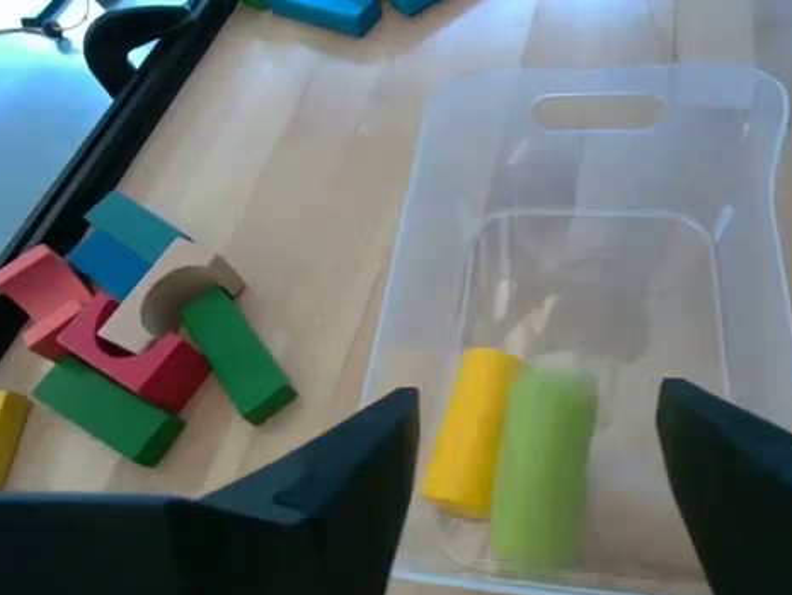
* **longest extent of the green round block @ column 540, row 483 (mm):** 73
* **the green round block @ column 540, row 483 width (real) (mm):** 32
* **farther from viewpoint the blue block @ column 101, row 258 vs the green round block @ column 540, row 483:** blue block
